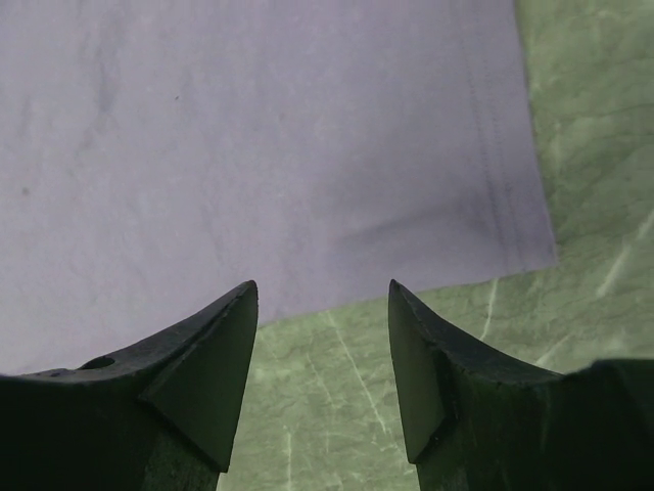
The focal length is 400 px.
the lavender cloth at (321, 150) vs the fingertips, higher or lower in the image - higher
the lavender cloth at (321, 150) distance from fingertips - 3 in
